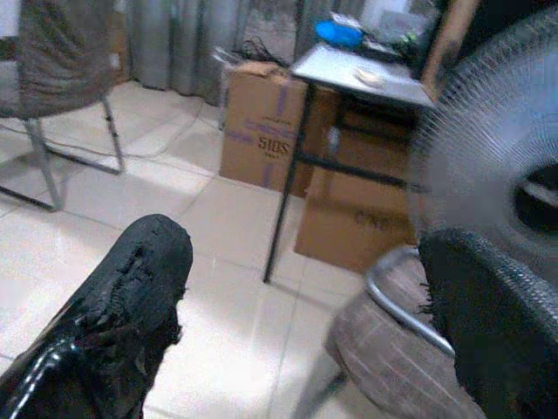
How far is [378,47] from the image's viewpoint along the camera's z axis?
52.97 inches

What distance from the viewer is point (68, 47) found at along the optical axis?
1121mm

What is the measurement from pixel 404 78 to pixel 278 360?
2.937 feet

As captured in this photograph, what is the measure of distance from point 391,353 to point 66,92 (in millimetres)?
1260

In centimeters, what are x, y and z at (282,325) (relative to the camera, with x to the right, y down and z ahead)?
(1.2, 36.1, 108.0)

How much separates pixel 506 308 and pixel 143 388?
75mm

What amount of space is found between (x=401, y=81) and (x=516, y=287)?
1.064 metres

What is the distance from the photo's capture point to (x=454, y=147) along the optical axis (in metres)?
0.547

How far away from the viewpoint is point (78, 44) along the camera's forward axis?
1.140 m

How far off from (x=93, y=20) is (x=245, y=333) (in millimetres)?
1083

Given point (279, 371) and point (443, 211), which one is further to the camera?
point (279, 371)

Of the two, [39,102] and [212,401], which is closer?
[212,401]

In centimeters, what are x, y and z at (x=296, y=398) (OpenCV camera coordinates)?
(4.7, 48.5, 89.9)

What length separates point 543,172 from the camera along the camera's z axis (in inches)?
17.55

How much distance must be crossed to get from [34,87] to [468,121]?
121.2 centimetres

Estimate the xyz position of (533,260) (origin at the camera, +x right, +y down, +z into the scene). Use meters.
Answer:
(0.339, 0.074, 0.475)

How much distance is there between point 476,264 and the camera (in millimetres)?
76

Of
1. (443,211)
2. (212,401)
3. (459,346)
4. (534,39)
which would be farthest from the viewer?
(212,401)

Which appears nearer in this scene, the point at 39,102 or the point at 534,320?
the point at 534,320

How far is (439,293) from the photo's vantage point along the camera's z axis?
93mm

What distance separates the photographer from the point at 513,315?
0.066m

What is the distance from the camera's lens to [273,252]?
3.787ft

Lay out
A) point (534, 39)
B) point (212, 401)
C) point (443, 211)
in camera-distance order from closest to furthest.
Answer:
1. point (534, 39)
2. point (443, 211)
3. point (212, 401)
